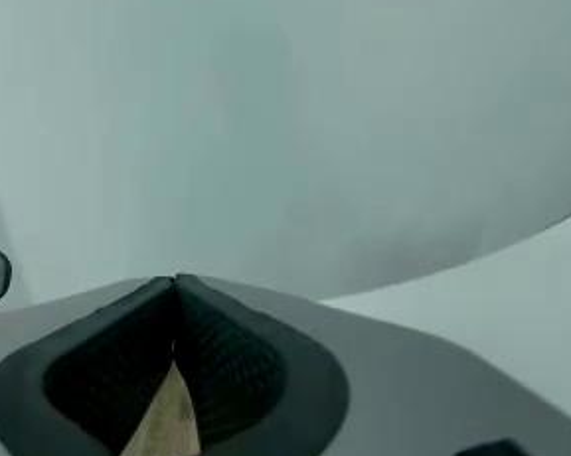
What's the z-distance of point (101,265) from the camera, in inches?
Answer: 36.4
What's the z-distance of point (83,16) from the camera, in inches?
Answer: 21.8
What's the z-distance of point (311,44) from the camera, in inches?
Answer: 30.3
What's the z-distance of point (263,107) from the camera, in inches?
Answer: 32.2
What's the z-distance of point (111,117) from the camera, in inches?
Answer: 28.1
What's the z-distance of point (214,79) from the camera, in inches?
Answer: 29.3
